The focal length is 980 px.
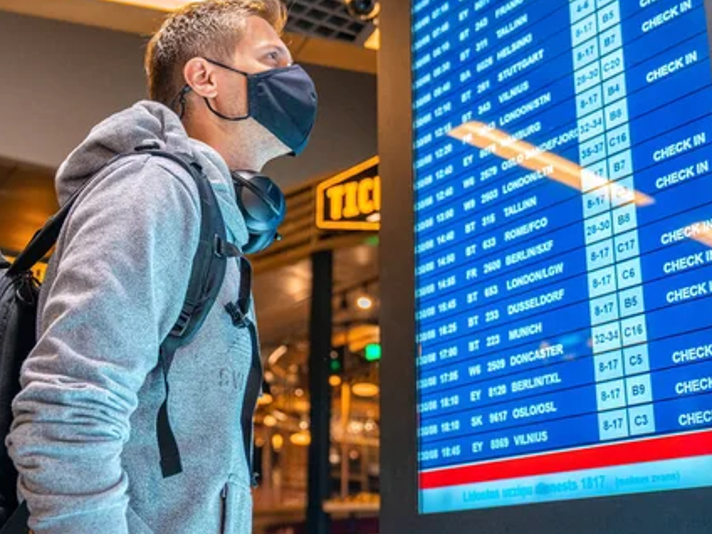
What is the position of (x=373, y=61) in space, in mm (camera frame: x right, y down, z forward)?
(90, -1062, 5058)

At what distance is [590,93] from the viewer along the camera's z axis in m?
1.80

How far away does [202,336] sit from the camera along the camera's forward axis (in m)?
1.42

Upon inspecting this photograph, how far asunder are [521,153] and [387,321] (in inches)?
20.5

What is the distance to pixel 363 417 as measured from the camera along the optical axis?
9220 millimetres

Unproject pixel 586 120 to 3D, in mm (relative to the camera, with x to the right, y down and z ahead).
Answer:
(417, -266, 1795)

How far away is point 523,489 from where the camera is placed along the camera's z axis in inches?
70.1

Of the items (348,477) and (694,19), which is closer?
(694,19)

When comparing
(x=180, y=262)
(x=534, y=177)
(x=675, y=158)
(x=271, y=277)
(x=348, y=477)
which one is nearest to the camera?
(x=180, y=262)

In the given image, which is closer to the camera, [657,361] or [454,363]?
[657,361]

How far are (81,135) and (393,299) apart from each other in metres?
3.68

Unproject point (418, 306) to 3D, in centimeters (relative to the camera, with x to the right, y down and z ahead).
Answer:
(14, 9, 214)

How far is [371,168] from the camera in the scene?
4.44 metres

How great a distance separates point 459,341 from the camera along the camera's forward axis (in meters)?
2.00

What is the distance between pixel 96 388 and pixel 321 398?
4.86 metres

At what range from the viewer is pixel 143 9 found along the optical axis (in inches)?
179

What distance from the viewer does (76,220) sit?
1.33 metres

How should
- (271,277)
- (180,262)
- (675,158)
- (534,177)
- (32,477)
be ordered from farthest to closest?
(271,277) → (534,177) → (675,158) → (180,262) → (32,477)

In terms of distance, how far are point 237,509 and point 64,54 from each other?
459 centimetres

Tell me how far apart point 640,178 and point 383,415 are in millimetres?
819

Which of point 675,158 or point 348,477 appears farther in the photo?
point 348,477

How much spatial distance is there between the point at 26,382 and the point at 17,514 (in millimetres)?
170

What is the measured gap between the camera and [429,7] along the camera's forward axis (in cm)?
231
